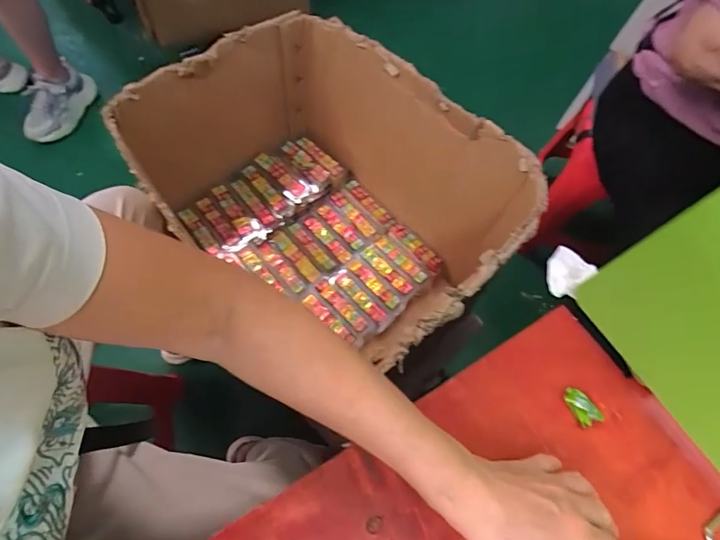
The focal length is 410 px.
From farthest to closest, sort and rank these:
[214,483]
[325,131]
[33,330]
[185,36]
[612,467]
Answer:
1. [185,36]
2. [325,131]
3. [214,483]
4. [612,467]
5. [33,330]

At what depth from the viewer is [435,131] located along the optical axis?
672 millimetres

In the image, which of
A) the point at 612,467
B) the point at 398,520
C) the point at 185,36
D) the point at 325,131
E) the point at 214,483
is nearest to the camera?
the point at 398,520

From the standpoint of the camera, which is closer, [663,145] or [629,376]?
[629,376]

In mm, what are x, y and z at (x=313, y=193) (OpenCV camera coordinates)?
(-95, -158, 827)

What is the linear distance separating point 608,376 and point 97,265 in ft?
1.430

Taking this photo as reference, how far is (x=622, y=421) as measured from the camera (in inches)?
15.13

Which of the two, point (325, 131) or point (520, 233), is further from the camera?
point (325, 131)

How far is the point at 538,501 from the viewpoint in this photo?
0.274 m

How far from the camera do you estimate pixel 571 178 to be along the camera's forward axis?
3.449 ft

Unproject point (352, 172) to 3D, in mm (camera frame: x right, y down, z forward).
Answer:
(-16, -210, 872)

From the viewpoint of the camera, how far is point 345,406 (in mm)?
275

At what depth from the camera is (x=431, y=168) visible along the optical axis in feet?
2.469

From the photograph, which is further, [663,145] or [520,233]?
[663,145]

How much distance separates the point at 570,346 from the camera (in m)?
0.407

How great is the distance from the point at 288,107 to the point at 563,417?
69.5 centimetres

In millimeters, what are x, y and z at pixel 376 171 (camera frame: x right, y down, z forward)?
(35, -206, 849)

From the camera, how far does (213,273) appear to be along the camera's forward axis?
264mm

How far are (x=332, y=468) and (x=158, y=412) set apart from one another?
2.565 feet

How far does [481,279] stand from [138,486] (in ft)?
1.502

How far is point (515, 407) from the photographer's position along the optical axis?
0.377 meters

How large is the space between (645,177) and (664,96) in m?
0.179

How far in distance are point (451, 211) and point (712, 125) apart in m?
0.486
